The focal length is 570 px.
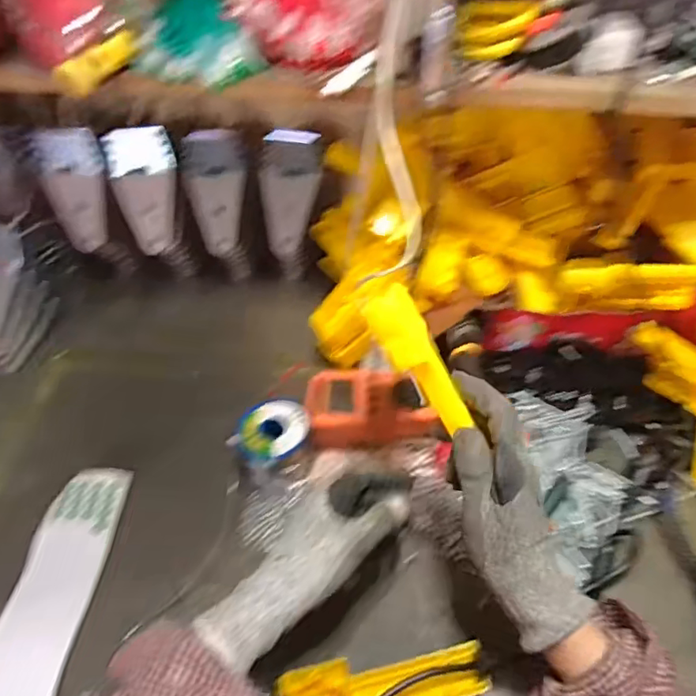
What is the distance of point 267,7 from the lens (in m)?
0.48

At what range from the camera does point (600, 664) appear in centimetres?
32.9

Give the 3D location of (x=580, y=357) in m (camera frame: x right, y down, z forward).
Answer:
(0.265, 0.011, 0.623)

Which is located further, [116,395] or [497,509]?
[116,395]

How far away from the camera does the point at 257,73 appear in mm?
492

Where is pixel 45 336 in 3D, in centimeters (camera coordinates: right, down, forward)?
(-36.5, -1.3, 73.9)

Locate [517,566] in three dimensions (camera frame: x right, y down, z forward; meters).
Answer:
(0.107, 0.137, 0.347)

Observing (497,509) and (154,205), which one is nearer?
(497,509)

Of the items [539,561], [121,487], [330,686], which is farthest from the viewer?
[121,487]

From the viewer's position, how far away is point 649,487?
20.33 inches

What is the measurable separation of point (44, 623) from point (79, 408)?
0.25 m

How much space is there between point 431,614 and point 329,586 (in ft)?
0.46

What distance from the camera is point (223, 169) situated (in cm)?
71.2

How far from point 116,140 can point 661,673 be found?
726mm

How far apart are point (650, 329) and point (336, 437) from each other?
34.4 centimetres

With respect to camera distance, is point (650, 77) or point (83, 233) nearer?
point (650, 77)

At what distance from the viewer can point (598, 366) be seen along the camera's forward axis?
620 mm

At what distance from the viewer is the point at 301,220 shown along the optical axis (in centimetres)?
71.1

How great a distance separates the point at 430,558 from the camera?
49.9cm

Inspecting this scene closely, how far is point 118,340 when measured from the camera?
0.72 metres

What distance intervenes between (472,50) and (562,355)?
1.083ft

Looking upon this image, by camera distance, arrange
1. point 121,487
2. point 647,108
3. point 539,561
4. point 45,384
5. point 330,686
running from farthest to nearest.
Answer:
point 45,384 > point 121,487 > point 647,108 > point 330,686 > point 539,561

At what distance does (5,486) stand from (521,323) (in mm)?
549
